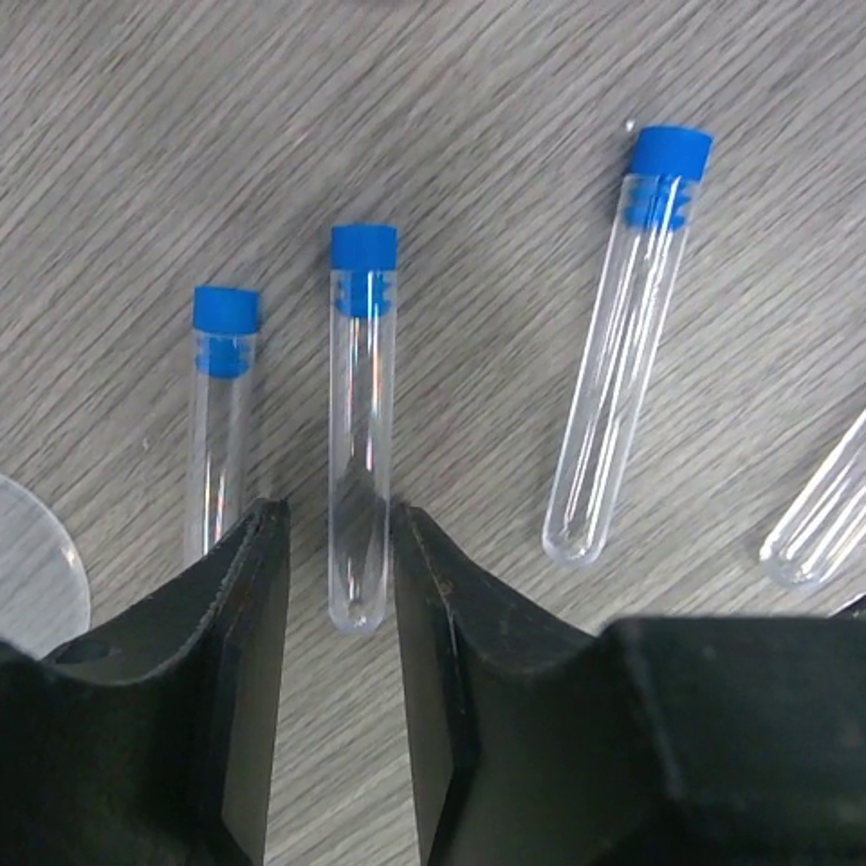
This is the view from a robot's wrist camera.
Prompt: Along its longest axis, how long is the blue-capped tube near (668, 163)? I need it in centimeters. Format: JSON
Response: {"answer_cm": 8.6}

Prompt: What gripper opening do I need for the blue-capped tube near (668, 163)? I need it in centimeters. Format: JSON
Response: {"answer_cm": 1.3}

